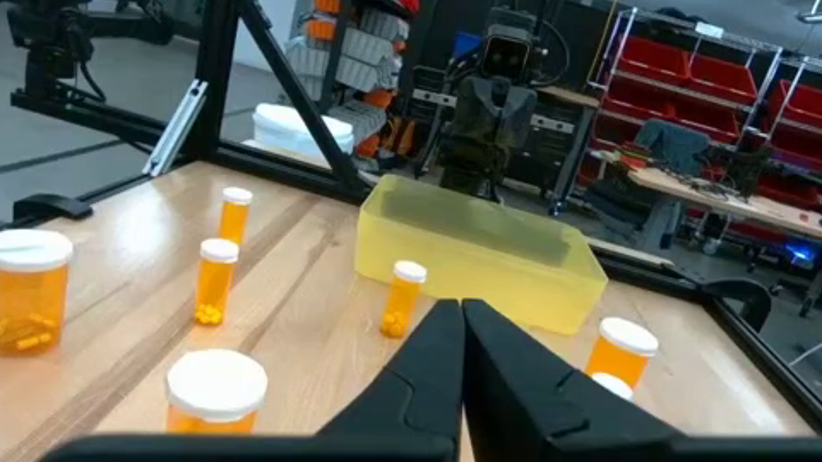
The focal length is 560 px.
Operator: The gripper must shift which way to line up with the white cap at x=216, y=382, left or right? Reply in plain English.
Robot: Left, no doubt.
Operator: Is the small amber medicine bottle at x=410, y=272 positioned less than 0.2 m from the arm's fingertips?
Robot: nope
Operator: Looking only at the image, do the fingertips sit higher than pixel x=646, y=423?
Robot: Yep.
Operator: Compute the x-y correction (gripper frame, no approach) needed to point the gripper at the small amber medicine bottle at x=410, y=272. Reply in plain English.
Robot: The gripper should go 0.007 m to the left and 0.139 m down.
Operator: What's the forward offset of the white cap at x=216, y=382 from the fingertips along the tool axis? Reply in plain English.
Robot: 0.118 m from the fingertips.
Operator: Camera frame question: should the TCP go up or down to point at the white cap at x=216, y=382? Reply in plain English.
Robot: In the picture, down.
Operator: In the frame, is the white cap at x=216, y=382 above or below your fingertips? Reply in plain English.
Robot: The white cap at x=216, y=382 appears below the fingertips in the frame.
